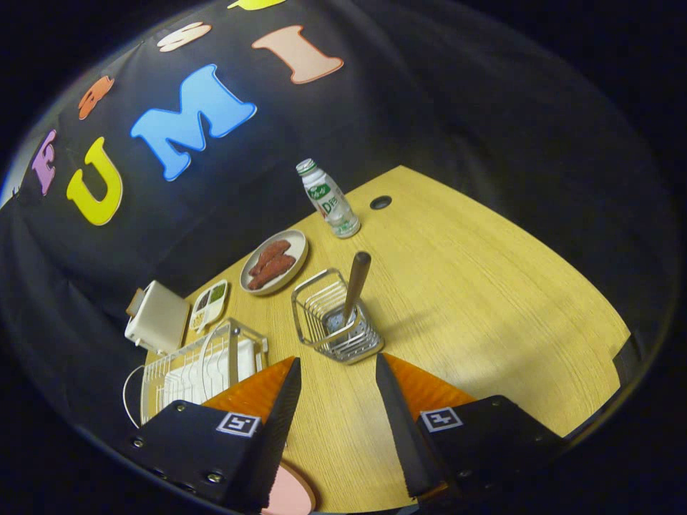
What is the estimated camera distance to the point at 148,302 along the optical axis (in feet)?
1.549

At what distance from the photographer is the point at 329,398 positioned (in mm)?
248

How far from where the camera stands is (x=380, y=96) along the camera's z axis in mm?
513

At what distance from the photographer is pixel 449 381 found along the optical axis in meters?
0.198

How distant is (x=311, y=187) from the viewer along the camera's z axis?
1.357ft

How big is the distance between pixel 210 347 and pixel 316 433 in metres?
0.348

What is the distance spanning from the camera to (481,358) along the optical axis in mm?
197

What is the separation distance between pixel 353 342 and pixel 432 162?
0.695 metres

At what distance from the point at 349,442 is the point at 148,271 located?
2.841 feet

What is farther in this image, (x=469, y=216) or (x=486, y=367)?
(x=469, y=216)

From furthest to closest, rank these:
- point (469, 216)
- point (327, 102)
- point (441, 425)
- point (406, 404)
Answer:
point (327, 102) → point (469, 216) → point (406, 404) → point (441, 425)

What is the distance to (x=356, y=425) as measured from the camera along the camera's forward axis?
20.2cm

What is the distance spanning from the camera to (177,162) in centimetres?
49.4

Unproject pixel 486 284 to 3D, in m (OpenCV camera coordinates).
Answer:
(0.184, 0.038, 0.261)

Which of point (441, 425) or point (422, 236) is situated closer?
point (441, 425)

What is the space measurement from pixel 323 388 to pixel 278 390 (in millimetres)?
210

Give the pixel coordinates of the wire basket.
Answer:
(336, 325)

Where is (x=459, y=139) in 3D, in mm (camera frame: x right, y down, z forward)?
(357, -420, 573)
